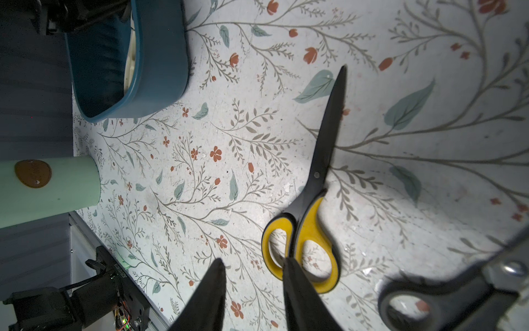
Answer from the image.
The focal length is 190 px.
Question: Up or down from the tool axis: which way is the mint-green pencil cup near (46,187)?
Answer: Down.

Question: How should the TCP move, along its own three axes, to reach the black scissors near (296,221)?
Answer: 3.4 cm to the right, 2.8 cm down, 6.1 cm forward.

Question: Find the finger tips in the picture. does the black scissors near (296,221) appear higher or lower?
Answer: Higher.

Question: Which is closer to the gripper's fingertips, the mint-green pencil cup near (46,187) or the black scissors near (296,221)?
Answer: The black scissors.

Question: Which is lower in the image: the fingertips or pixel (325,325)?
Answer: Pixel (325,325).

